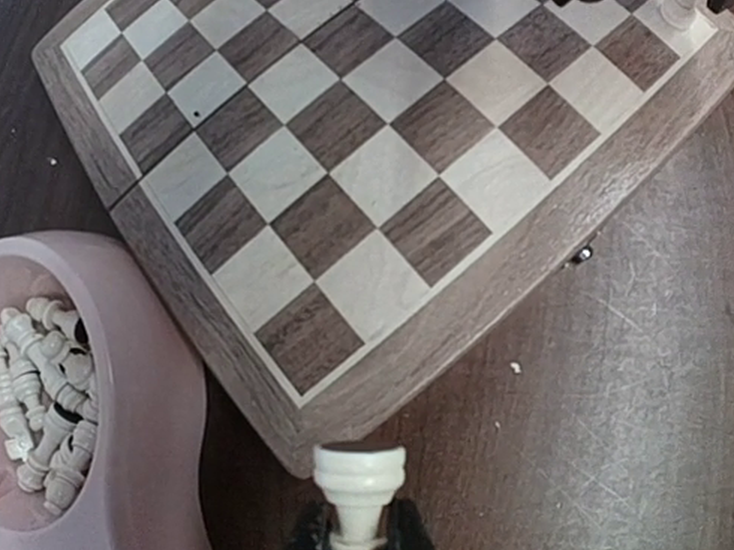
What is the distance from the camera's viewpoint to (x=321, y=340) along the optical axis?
7.17 inches

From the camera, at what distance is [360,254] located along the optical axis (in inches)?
7.29

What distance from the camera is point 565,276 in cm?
19.6

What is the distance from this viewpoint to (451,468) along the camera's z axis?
19.0 cm

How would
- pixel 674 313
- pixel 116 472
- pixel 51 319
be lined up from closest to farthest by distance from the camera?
pixel 116 472 < pixel 674 313 < pixel 51 319

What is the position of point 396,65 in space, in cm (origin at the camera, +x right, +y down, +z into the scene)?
(1.2, -8.7, 19.7)

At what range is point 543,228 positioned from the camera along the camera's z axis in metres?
0.177

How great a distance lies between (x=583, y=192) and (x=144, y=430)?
0.190 metres

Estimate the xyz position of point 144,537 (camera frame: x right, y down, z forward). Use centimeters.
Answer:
(-8.6, 10.3, 16.6)

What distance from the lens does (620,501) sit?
0.176 meters

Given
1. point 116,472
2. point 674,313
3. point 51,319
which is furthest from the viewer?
point 51,319

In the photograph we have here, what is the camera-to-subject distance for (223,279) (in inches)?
7.53

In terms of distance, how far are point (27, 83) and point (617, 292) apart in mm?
362

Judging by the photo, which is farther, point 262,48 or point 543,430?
point 262,48

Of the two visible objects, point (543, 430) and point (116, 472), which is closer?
point (116, 472)

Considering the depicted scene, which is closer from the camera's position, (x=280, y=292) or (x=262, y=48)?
(x=280, y=292)

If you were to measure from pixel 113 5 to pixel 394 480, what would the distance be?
11.07 inches

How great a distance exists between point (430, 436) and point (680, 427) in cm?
10.7

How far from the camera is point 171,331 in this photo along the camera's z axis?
198mm

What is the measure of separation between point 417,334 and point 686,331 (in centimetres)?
11.8

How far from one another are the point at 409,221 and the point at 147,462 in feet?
0.451

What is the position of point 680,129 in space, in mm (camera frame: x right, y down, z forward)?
(130, -59, 175)

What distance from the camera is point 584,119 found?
0.595ft
